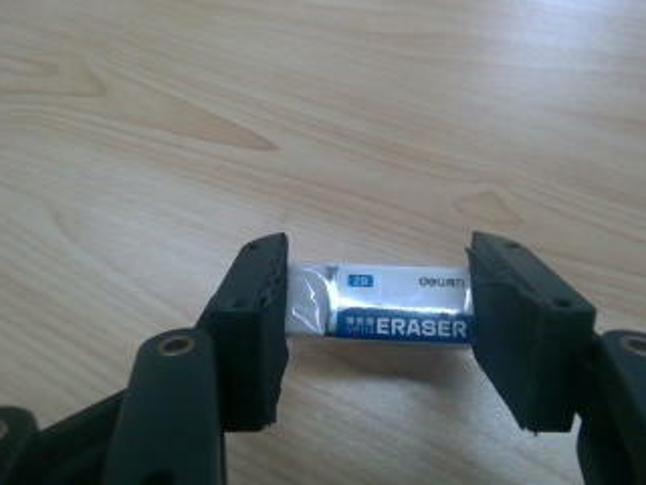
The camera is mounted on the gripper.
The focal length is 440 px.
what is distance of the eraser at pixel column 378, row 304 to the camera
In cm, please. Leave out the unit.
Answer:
8.3
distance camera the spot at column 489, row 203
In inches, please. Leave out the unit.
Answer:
5.4
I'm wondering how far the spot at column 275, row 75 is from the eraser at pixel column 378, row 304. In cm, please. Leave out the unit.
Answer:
11.6
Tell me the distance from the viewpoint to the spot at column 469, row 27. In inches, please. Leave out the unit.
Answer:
6.8
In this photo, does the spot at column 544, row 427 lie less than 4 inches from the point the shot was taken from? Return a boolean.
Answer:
True
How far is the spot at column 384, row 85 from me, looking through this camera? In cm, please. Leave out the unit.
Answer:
16.2
